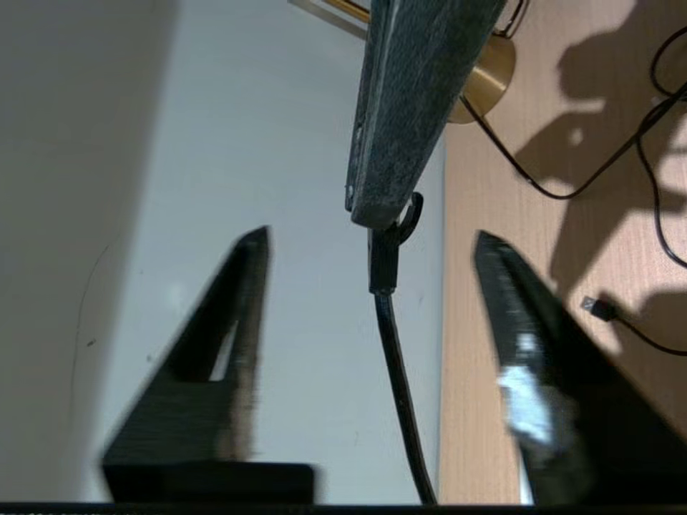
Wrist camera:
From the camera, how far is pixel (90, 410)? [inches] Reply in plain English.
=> Pixel (90, 410) is at a depth of 13.7 in.
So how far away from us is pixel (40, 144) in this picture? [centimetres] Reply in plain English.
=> Pixel (40, 144) lies at roughly 36.3 cm from the camera.
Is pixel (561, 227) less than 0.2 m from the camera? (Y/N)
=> N
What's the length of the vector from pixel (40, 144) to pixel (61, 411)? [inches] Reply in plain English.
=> The Euclidean distance from pixel (40, 144) to pixel (61, 411) measures 8.2 in.
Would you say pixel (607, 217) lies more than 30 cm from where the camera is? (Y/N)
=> Y
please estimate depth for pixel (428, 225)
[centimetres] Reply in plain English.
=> Pixel (428, 225) appears at a camera distance of 59.8 cm.
